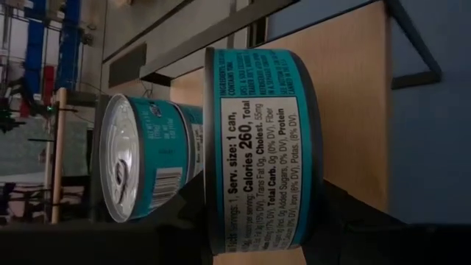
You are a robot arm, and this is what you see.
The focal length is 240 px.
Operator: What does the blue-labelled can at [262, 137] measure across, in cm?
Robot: ~3.5 centimeters
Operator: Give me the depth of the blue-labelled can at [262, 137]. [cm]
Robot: ~6.8 centimeters
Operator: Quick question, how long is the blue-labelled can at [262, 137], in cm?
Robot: ~6.9 centimeters
